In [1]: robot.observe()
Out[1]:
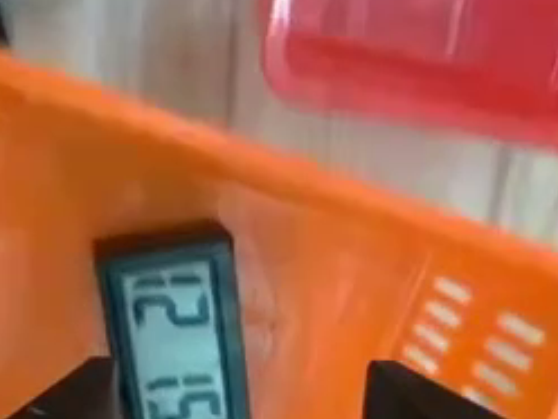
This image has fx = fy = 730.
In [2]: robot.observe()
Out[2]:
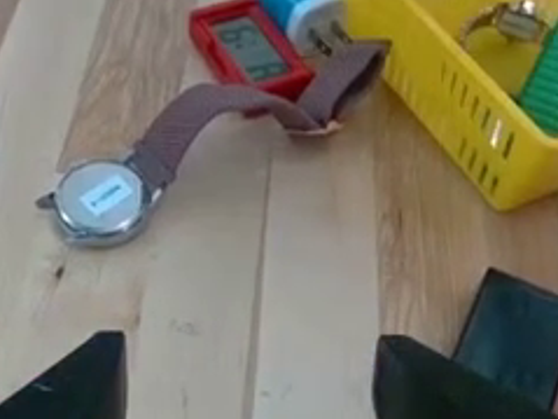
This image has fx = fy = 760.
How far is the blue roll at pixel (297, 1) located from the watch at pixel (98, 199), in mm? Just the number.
134
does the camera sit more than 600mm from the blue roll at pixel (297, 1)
No.
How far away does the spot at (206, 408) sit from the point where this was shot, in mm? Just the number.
255
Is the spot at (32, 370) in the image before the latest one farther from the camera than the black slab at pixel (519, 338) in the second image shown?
No.
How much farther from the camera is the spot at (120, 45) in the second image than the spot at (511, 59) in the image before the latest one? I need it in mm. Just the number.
154
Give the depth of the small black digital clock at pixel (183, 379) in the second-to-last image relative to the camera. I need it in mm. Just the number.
186
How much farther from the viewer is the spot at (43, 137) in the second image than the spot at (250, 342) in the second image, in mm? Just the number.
49
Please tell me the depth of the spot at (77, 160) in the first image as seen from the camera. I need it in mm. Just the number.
180
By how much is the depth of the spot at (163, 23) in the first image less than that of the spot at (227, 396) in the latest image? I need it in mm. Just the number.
77
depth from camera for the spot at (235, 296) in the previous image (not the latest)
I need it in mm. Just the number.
184
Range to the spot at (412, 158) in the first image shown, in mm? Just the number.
210
